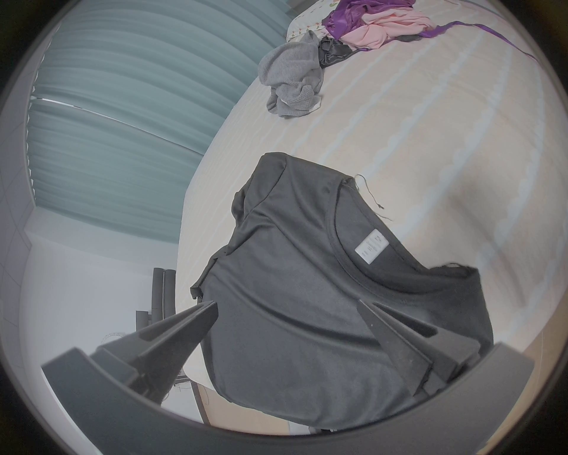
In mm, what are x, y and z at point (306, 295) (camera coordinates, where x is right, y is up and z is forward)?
(29, -87, 186)

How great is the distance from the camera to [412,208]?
0.127 metres

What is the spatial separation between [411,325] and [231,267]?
1.095ft

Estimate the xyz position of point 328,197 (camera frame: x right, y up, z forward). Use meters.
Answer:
(0.059, 0.040, 0.195)

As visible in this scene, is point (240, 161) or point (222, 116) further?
point (222, 116)

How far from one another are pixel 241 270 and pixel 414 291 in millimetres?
282

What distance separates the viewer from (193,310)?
7.3 centimetres

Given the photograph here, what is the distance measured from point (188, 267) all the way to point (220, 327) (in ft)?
1.422

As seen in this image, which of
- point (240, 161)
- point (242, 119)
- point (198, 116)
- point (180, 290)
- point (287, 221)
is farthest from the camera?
point (198, 116)

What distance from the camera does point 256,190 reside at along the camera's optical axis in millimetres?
304

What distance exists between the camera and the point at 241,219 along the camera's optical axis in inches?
12.90

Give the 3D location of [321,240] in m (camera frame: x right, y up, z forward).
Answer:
(0.047, -0.016, 0.189)

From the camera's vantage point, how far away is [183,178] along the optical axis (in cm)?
149.1

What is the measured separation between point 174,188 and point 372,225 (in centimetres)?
200.3

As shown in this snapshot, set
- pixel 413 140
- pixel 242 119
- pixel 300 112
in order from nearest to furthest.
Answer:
pixel 413 140 < pixel 300 112 < pixel 242 119

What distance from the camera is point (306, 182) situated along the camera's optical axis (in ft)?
0.727

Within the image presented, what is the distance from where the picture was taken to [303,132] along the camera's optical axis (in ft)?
0.889

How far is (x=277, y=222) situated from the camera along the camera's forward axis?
0.825 feet

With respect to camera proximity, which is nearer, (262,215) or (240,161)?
(262,215)

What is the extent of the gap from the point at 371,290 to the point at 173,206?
87.21 inches

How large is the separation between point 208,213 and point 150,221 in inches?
76.93

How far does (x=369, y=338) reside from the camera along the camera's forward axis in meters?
0.120
